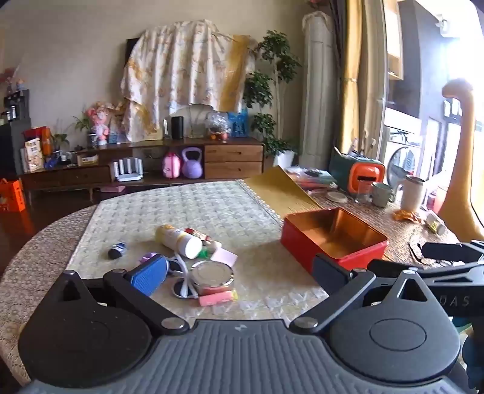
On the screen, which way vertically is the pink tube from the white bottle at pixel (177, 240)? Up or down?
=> down
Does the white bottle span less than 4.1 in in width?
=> yes
